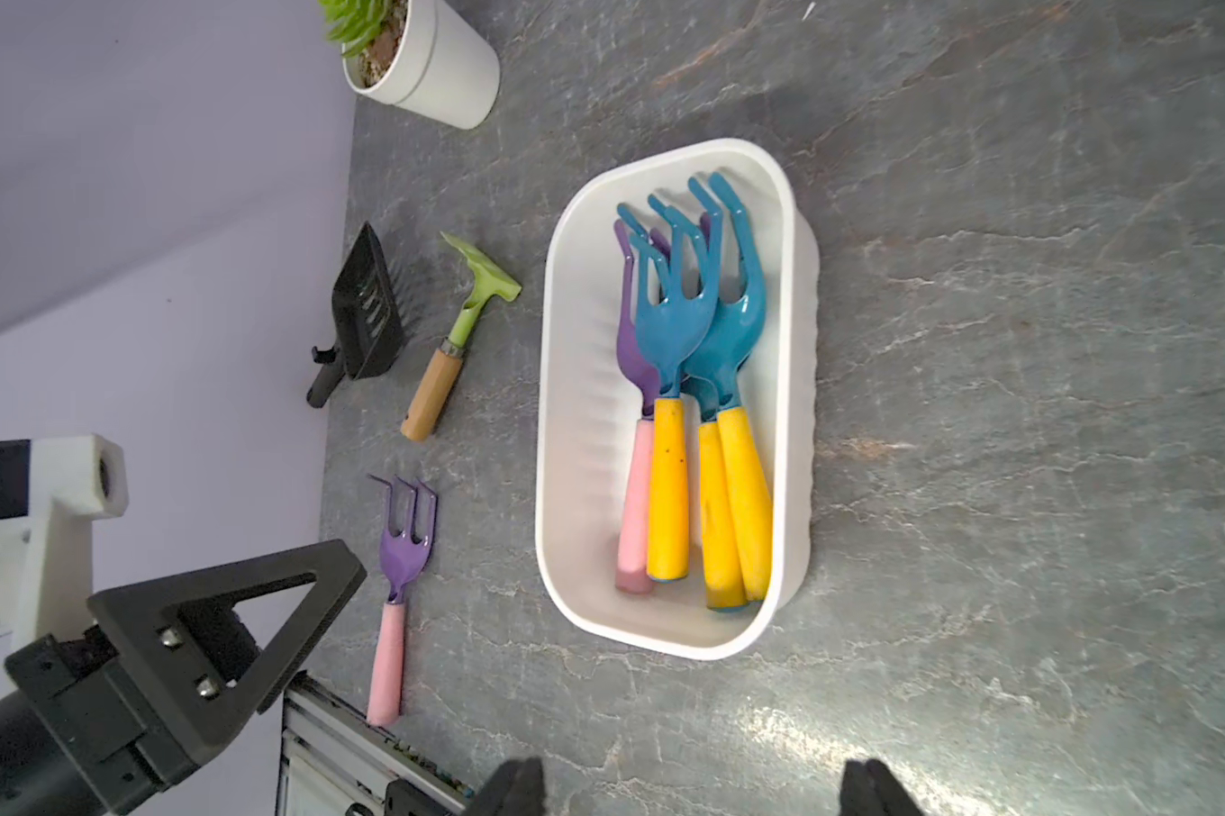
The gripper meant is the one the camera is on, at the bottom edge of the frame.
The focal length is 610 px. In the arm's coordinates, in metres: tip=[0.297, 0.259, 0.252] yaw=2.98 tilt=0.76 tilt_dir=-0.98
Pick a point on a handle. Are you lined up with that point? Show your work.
Handle: at (636, 512)
Going straight down, the gripper lands at: (954, 598)
Error right in the picture ≈ -0.174 m
Error up in the picture ≈ 0.036 m
Picture right, in the arm's axes = (cos(yaw), sin(yaw)) = (cos(2.98), sin(2.98)) = (-0.987, 0.161)
Picture up, in the arm's axes = (-sin(yaw), cos(yaw)) = (-0.161, -0.987)
Move = error right · picture right + error up · picture up = -0.174 · (-0.987, 0.161) + 0.036 · (-0.161, -0.987) = (0.166, -0.064) m
Target = tip + move = (0.297, 0.259) + (0.166, -0.064) = (0.463, 0.195) m
Distance to move = √(0.166² + (-0.064)²) = 0.178 m
Lined up (within 0.02 m)? 0.178 ≥ 0.02, so no
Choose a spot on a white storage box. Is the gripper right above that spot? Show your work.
White storage box: at (587, 404)
Going straight down, the gripper lands at: (954, 598)
Error right in the picture ≈ -0.209 m
Error up in the picture ≈ 0.100 m
Picture right, in the arm's axes = (cos(yaw), sin(yaw)) = (cos(2.98), sin(2.98)) = (-0.987, 0.161)
Picture up, in the arm's axes = (-sin(yaw), cos(yaw)) = (-0.161, -0.987)
Move = error right · picture right + error up · picture up = -0.209 · (-0.987, 0.161) + 0.100 · (-0.161, -0.987) = (0.190, -0.132) m
Target = tip + move = (0.297, 0.259) + (0.190, -0.132) = (0.487, 0.127) m
Distance to move = √(0.190² + (-0.132)²) = 0.231 m
Lined up (within 0.02 m)? 0.231 ≥ 0.02, so no
